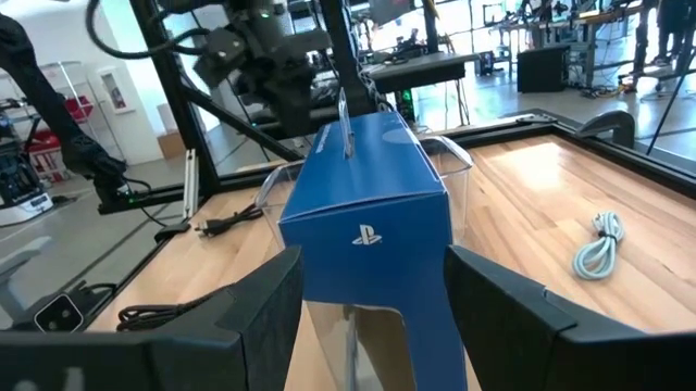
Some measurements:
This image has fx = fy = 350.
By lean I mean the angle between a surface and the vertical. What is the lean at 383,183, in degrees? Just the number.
89
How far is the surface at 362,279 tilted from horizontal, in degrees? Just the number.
89
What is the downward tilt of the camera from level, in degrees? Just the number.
23
